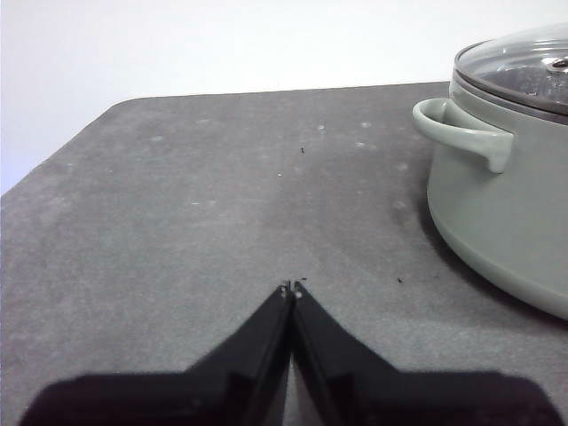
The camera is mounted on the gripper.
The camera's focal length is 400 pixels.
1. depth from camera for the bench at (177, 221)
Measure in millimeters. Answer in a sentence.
Along the camera's viewing axis, the bench at (177, 221) is 402 mm out.
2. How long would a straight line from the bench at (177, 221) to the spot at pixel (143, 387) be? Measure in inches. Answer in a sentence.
The vector from the bench at (177, 221) to the spot at pixel (143, 387) has a length of 14 in.
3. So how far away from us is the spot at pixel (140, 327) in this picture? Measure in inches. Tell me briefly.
The spot at pixel (140, 327) sits 11 in from the camera.
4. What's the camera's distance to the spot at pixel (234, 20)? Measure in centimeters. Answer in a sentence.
Looking through the camera, the spot at pixel (234, 20) is about 72 cm away.
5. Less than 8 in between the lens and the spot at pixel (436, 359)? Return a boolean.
false
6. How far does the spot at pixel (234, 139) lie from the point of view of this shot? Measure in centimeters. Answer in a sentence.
Measured from the camera, the spot at pixel (234, 139) is 58 cm away.
